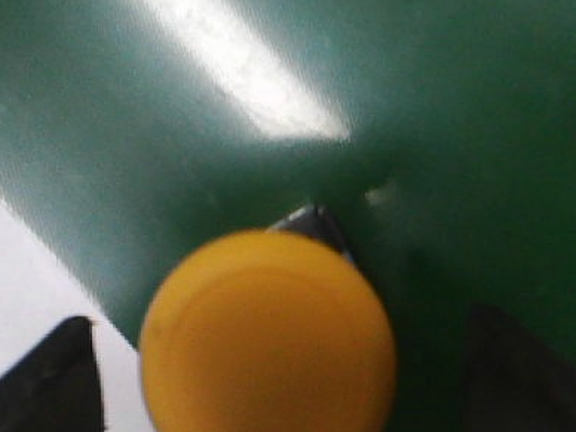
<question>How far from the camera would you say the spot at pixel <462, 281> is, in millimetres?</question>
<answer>182</answer>
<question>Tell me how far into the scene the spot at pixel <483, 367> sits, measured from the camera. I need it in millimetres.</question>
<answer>105</answer>
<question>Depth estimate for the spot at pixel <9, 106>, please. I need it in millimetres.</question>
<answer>184</answer>
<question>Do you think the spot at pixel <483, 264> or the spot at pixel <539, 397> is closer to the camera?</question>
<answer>spot at pixel <539, 397></answer>
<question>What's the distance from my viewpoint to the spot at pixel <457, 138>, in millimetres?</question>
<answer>181</answer>
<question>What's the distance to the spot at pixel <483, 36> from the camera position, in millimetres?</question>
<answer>179</answer>
